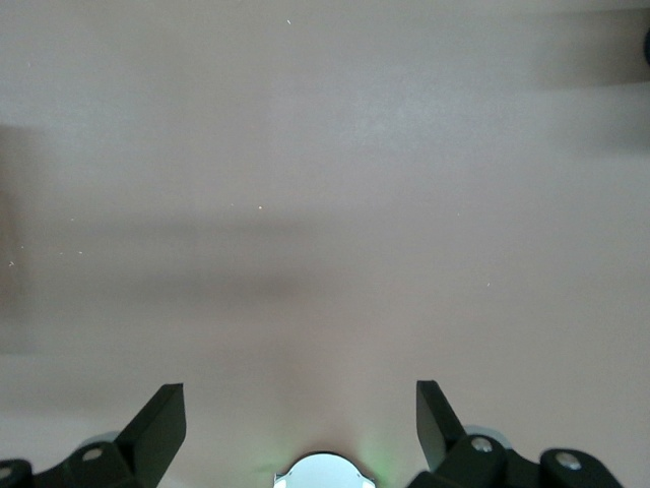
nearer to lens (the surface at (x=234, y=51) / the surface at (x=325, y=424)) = The surface at (x=234, y=51).
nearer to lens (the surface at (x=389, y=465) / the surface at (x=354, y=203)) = The surface at (x=354, y=203).
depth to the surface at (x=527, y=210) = 61 centimeters.
